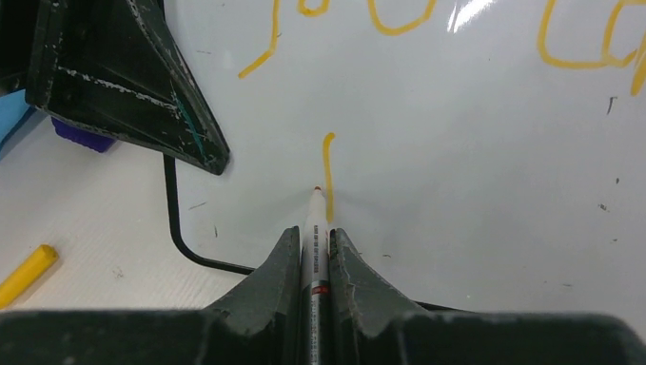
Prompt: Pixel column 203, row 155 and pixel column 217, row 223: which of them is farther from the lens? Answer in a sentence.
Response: Pixel column 217, row 223 is deeper.

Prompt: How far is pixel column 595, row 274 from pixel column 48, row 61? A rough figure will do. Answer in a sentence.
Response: They're about 27 cm apart.

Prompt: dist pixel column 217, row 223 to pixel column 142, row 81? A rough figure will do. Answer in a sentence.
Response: My estimate is 8 cm.

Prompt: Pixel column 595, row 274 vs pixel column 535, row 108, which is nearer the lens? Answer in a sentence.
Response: Pixel column 535, row 108 is closer.

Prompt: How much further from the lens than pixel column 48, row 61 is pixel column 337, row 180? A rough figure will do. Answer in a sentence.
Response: It's 4 cm farther away.

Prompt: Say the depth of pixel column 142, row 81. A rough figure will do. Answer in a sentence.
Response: It's 18 cm away.

